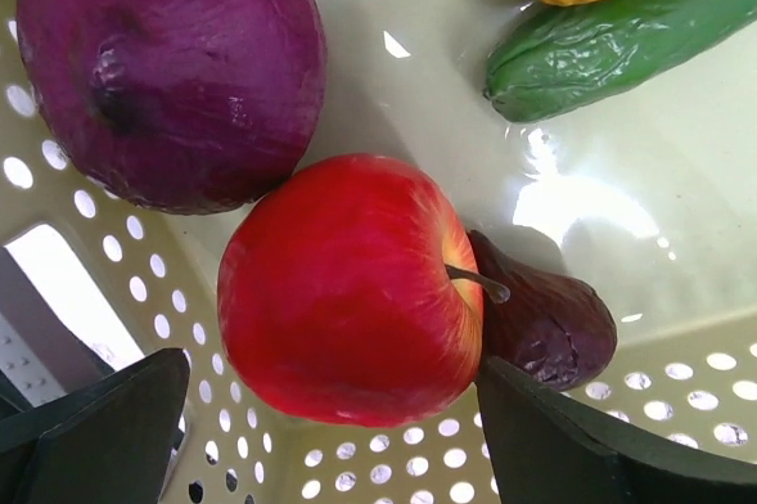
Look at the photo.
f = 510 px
* **lateral gap to the purple onion (millimeters):** left by 33
* **nearest fingertip candidate the green cucumber vs the red toy fruit:** red toy fruit
* **axial distance tip to the purple onion (millimeters):** 22
